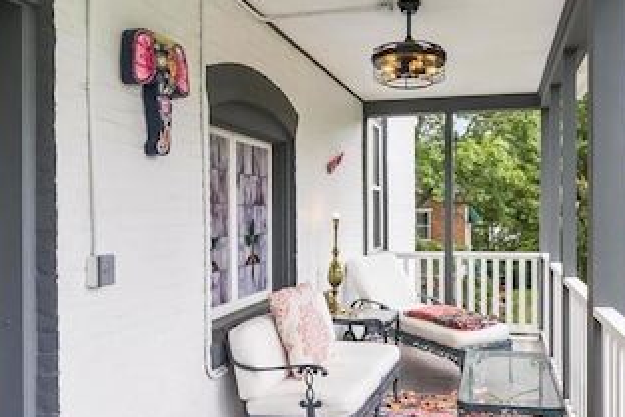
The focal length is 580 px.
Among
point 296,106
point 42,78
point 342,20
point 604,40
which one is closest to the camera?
point 42,78

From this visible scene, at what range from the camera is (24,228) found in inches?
85.3

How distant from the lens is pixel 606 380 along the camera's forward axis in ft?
8.61

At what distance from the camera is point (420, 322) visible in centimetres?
486

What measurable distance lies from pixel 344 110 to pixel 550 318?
289cm

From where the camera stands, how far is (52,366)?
7.23 ft

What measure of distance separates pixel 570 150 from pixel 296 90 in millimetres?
2178

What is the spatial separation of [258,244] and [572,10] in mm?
2701

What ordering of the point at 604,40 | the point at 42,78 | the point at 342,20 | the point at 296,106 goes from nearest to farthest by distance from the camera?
the point at 42,78
the point at 604,40
the point at 342,20
the point at 296,106

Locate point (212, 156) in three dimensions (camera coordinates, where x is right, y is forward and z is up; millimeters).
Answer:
(-605, 3810, 331)

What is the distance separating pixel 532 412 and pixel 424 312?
2246 millimetres

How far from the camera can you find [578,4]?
10.2ft

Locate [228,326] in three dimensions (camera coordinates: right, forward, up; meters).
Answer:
(-0.48, 3.66, -0.71)

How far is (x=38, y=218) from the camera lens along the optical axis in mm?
2202

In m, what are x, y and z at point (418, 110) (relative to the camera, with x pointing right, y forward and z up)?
(1.25, 6.61, 1.13)

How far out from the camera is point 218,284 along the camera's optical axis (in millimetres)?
3863

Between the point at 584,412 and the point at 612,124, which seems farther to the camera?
the point at 584,412

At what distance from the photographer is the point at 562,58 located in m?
3.99

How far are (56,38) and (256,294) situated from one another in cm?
257

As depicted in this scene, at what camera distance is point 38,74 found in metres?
2.20

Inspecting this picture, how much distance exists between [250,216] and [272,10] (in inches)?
57.3

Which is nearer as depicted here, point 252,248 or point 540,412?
point 540,412

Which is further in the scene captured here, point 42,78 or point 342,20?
point 342,20
